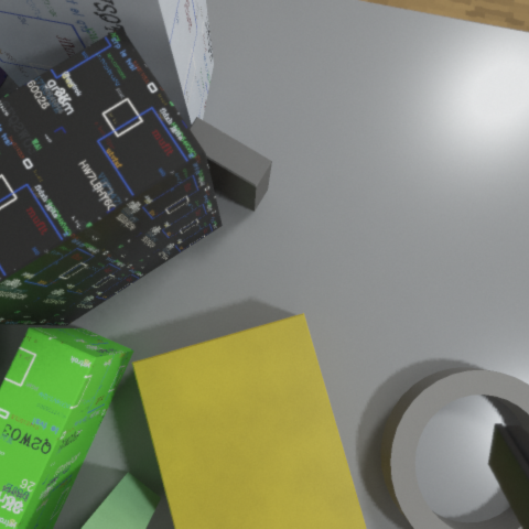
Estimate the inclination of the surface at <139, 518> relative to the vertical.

0 degrees.

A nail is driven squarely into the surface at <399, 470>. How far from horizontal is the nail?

90 degrees.

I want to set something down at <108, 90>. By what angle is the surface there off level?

0 degrees.

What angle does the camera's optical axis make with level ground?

83 degrees.

